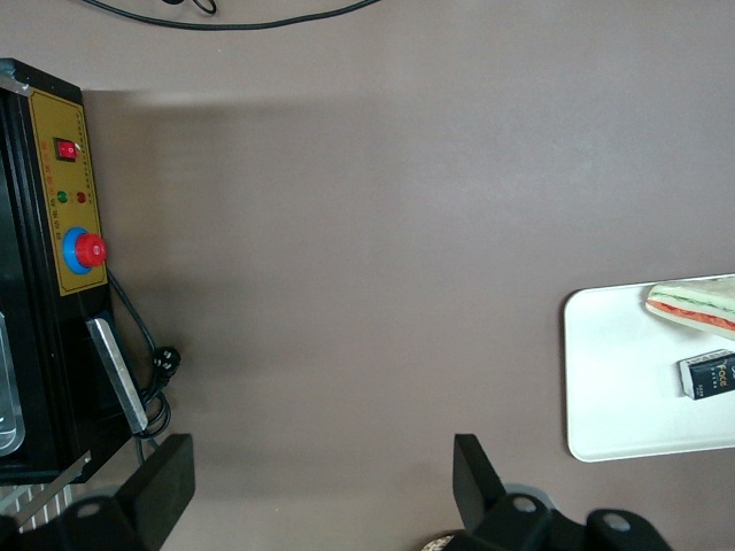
Am I right that the tray at column 609, row 380 is closer to the camera than point column 66, row 77, or not? (yes/no)
No
I want to know how far point column 432, row 36 is from the camera. (Unit: m) Use a full sentence.
From the lens, point column 432, row 36 is about 0.556 m away.
What's the length of the vector from the tray at column 609, row 380 to point column 98, row 463? (Unit: m) Use a full sentence.
The 3D distance between the tray at column 609, row 380 and point column 98, row 463 comes to 0.669 m.
Quick one: depth of point column 55, row 56? (Unit: m) Use a full sentence.
The distance from the camera to point column 55, row 56 is 0.539 m.
